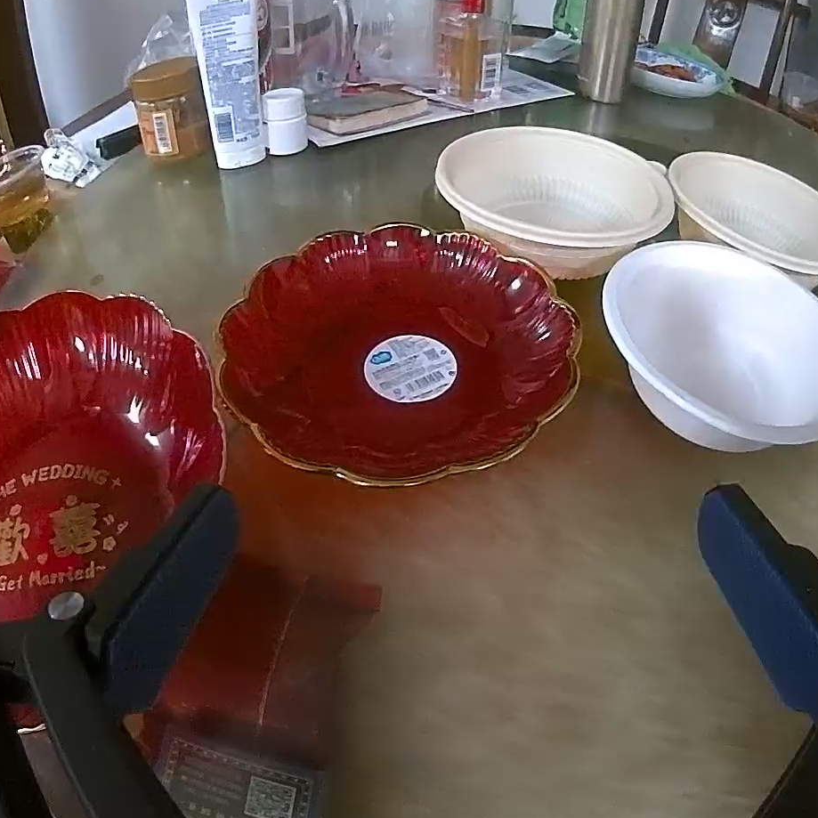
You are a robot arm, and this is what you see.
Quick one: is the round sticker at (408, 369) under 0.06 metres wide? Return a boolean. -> True
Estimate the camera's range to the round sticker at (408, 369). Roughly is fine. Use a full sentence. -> The distance from the camera to the round sticker at (408, 369) is 10 inches.
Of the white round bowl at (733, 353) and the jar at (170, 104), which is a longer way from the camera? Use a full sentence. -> Of the two, the white round bowl at (733, 353) and the jar at (170, 104), the farther is the jar.
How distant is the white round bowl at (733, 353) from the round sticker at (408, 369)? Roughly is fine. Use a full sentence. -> Measured in 3D, the distance from the round sticker at (408, 369) to the white round bowl at (733, 353) is 7 inches.
